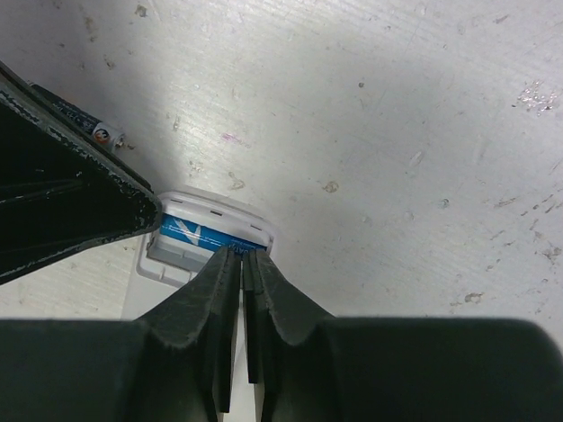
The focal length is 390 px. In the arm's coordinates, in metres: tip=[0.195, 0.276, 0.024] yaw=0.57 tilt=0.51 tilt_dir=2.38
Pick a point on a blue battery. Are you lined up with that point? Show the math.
Blue battery: at (197, 233)
Going straight down, the gripper lands at: (241, 249)
Gap right in the picture ≈ -0.018 m
Gap up in the picture ≈ 0.006 m
Picture right, in the arm's axes = (cos(yaw), sin(yaw)) = (cos(0.57), sin(0.57)) = (0.842, 0.540)
Picture up, in the arm's axes = (-sin(yaw), cos(yaw)) = (-0.540, 0.842)
Move = gap right × picture right + gap up × picture up = -0.018 × (0.842, 0.540) + 0.006 × (-0.540, 0.842) = (-0.018, -0.005) m
Goal = tip + move = (0.195, 0.276) + (-0.018, -0.005) = (0.177, 0.271) m
Length of the move = √((-0.018)² + (-0.005)²) = 0.019 m
Lined up (within 0.02 m)? 0.019 < 0.02, so yes
